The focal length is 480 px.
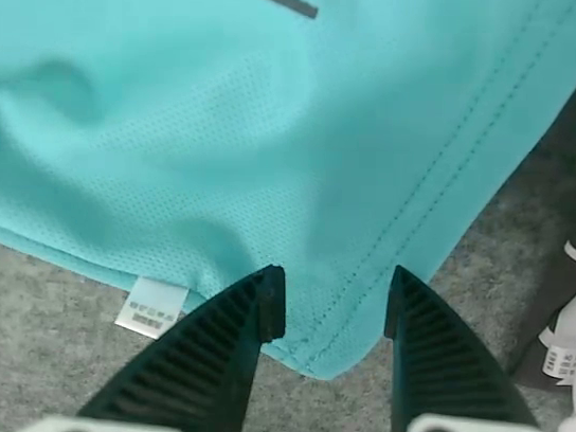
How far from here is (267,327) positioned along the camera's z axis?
115mm

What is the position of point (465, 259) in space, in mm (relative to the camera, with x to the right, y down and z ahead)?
(55, 14, 149)

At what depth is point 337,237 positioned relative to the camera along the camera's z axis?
13.6 centimetres

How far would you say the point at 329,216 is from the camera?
13.3 cm

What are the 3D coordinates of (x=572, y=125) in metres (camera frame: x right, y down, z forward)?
(0.078, -0.025, 0.129)

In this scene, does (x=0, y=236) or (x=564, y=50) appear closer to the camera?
(x=564, y=50)

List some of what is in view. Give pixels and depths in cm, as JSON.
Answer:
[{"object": "small white care label", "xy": [151, 307], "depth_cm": 14.9}]

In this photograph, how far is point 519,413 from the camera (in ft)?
0.26

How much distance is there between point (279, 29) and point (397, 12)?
0.03m

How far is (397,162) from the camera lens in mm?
129

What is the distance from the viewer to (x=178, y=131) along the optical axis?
12.6cm

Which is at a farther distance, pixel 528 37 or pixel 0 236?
pixel 0 236

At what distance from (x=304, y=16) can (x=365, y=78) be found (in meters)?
0.02

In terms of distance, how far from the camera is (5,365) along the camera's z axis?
0.18 meters

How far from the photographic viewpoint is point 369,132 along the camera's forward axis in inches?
4.99

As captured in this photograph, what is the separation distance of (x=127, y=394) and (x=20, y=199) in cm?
7.8

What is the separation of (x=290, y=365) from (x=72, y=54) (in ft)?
0.37
